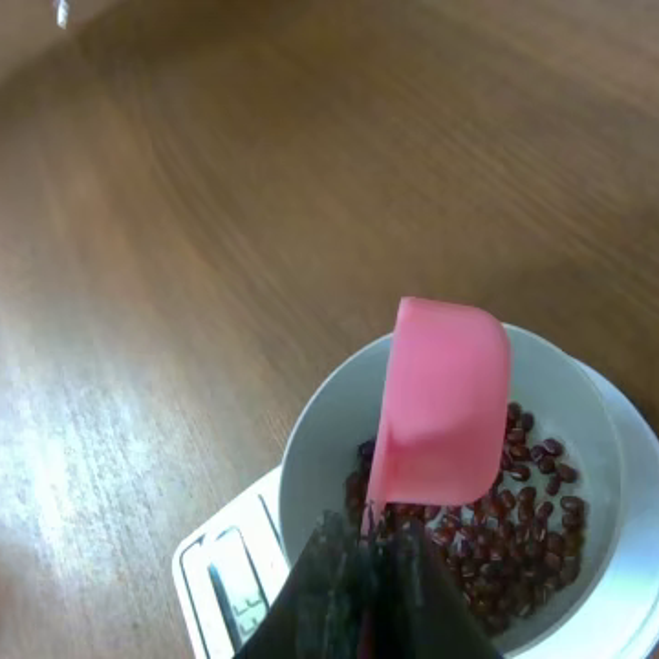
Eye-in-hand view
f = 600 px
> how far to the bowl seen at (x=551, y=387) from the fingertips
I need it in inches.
about 5.7 inches
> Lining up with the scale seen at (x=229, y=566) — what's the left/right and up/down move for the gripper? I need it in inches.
left by 2.9 inches, then down by 5.9 inches
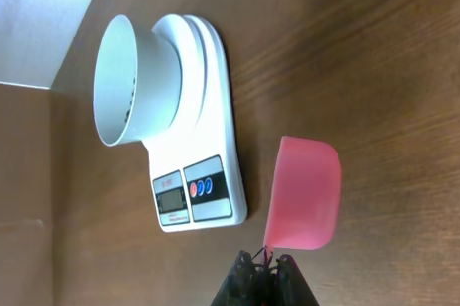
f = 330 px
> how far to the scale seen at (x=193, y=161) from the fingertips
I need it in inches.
about 9.1 inches
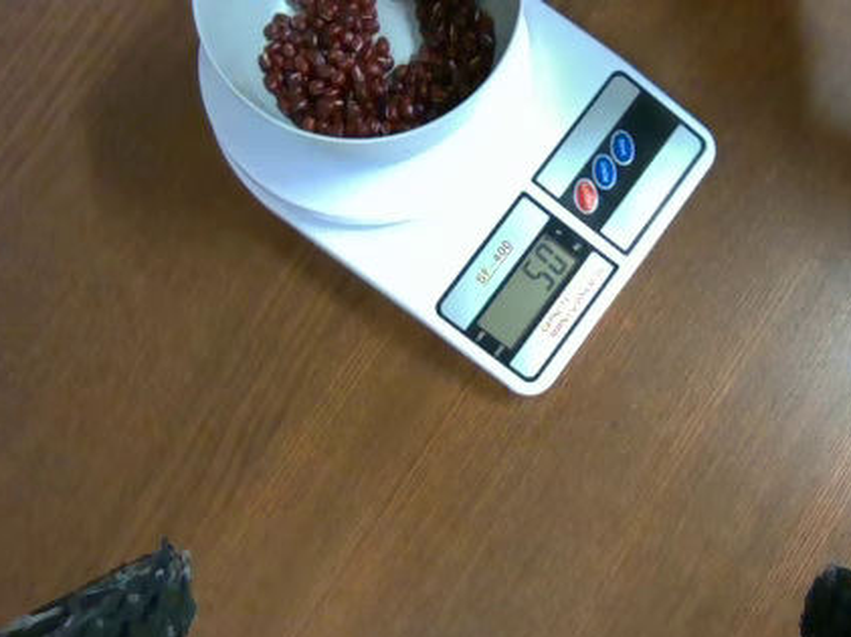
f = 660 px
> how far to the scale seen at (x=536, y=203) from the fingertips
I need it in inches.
about 9.0 inches
